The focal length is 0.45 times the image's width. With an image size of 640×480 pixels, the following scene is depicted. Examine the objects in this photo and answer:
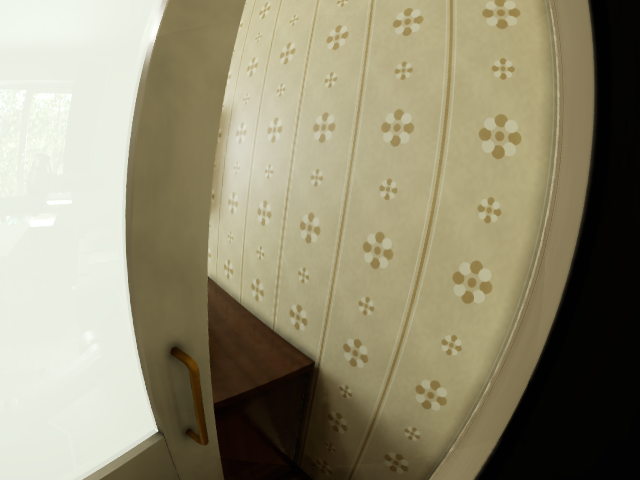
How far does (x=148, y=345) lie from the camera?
0.967 feet

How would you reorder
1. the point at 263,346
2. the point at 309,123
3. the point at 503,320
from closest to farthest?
1. the point at 503,320
2. the point at 309,123
3. the point at 263,346

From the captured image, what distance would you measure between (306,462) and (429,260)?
1082 mm

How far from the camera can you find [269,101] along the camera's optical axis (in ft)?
3.382

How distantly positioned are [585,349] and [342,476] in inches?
42.15

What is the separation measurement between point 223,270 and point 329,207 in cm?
77.0

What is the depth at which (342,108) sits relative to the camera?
782 mm

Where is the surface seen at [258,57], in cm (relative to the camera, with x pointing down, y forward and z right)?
(-81.4, 108.2, -27.4)

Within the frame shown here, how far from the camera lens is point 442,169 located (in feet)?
1.947

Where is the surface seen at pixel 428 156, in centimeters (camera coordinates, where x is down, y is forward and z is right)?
(-19.4, 61.5, 25.2)

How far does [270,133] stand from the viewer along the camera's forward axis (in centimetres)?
103.2

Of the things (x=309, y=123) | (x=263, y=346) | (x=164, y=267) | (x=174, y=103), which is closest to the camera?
(x=174, y=103)

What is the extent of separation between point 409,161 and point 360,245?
0.260 m

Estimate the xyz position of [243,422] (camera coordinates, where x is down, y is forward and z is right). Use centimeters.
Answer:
(59.7, 78.6, -25.0)

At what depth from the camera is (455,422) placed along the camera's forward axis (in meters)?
0.576

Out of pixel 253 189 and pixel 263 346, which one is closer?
pixel 263 346

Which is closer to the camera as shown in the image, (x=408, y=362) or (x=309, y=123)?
(x=408, y=362)

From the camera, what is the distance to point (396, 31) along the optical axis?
62.4 centimetres

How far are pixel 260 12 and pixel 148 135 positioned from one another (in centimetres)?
130.5

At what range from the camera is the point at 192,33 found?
24.6 cm

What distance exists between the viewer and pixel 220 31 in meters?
0.279

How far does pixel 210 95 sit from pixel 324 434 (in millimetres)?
1123

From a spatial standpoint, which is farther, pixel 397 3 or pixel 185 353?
pixel 397 3
